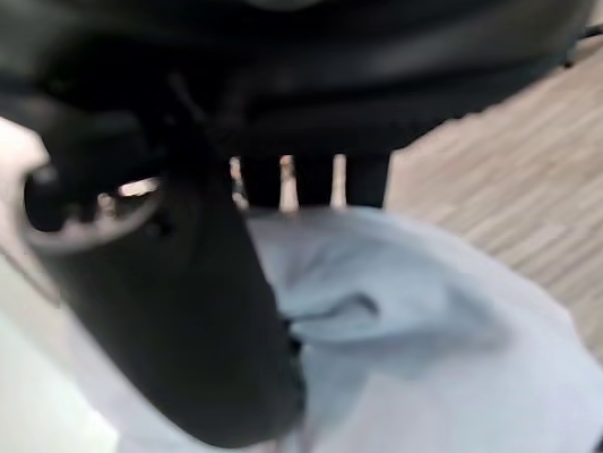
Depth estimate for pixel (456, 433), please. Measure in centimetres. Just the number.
7.8

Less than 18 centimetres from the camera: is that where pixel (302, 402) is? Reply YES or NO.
YES

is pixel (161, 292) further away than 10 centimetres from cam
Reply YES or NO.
NO

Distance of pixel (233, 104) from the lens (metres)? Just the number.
0.059

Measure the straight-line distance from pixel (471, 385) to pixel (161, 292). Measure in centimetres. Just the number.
7.4

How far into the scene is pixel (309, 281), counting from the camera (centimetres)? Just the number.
8.8

